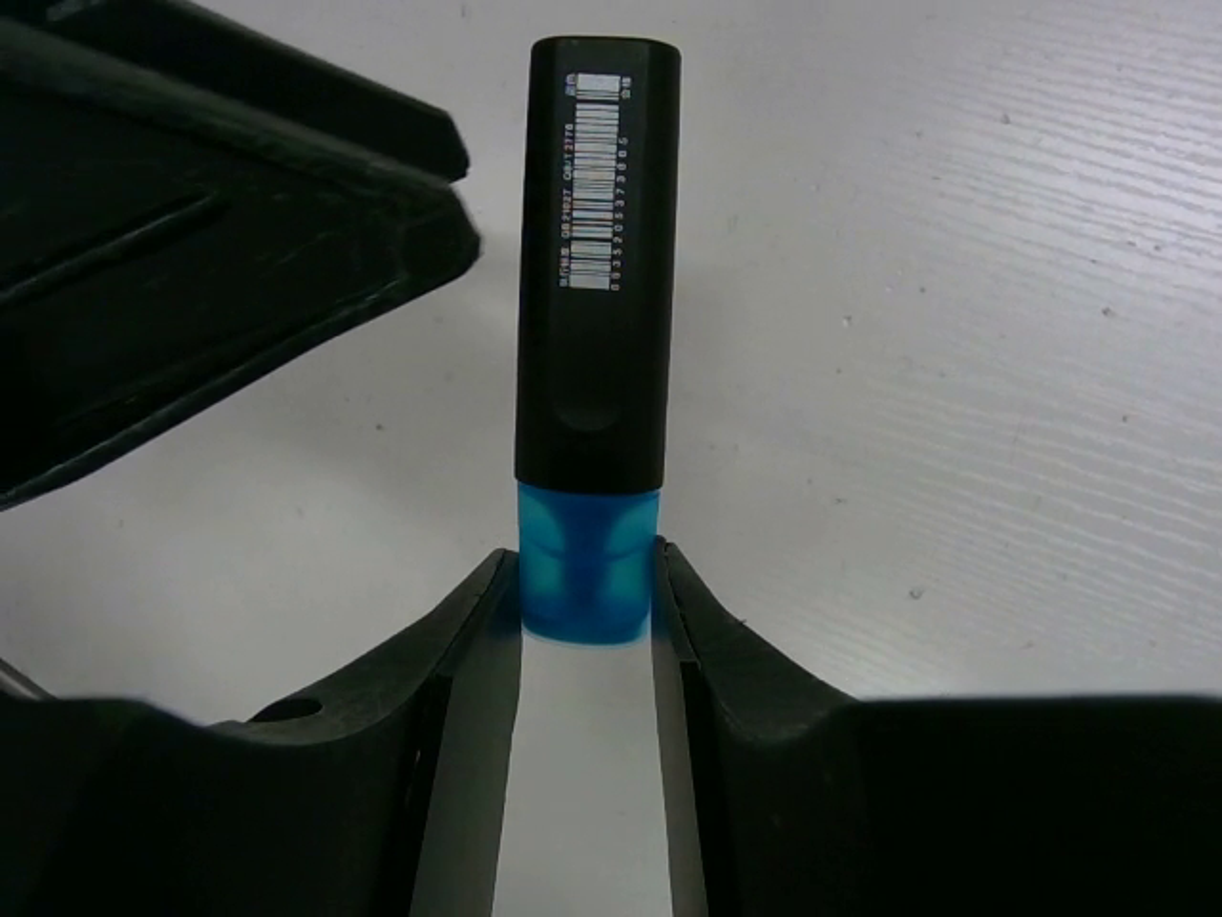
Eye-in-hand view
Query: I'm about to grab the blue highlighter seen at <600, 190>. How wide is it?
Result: approx. 26 millimetres
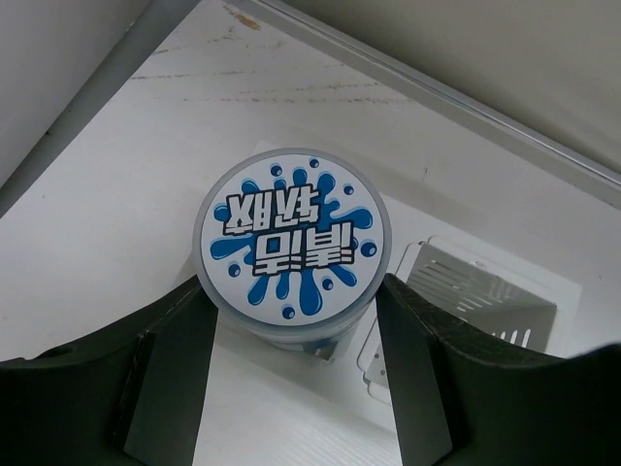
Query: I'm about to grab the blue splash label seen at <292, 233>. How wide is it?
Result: approx. 58 millimetres
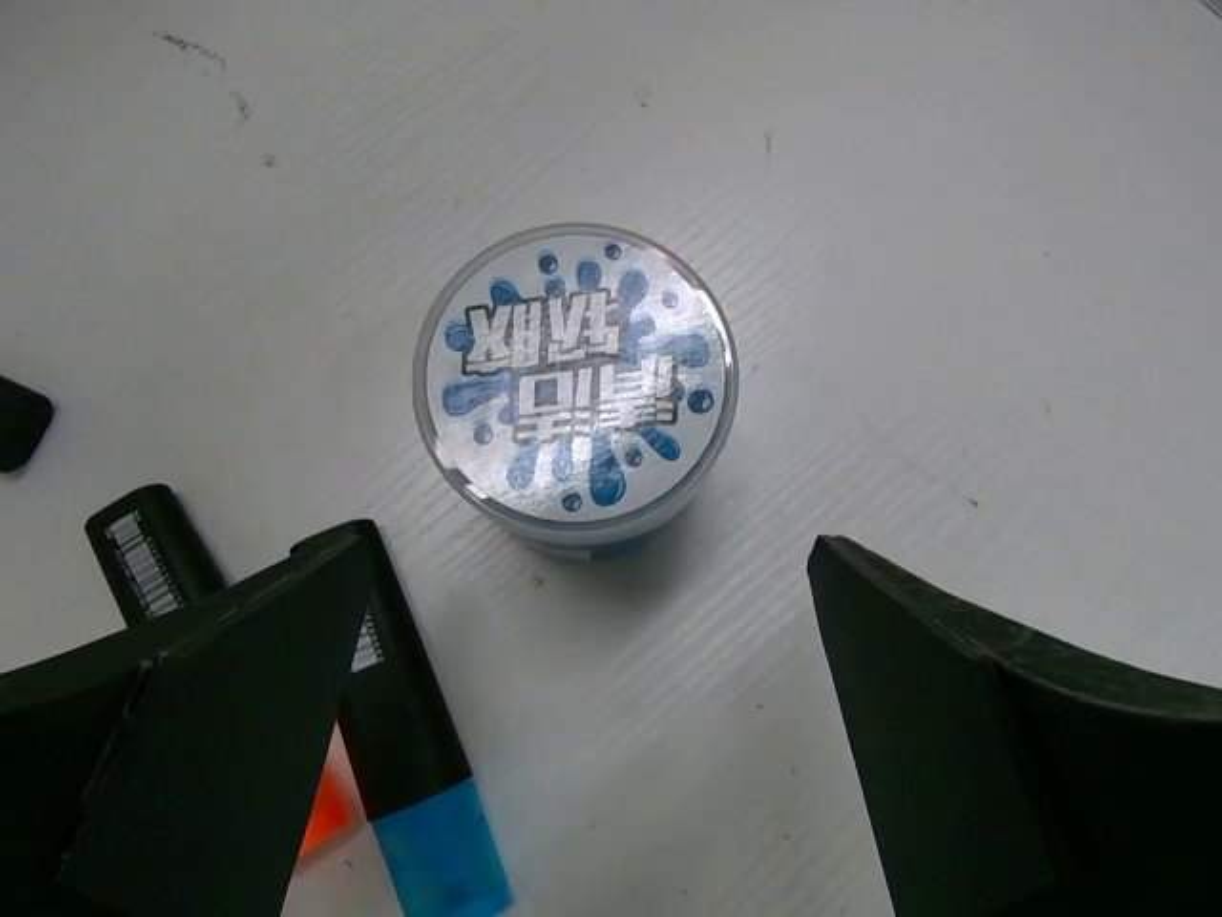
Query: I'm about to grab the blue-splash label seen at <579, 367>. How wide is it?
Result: approx. 58 millimetres
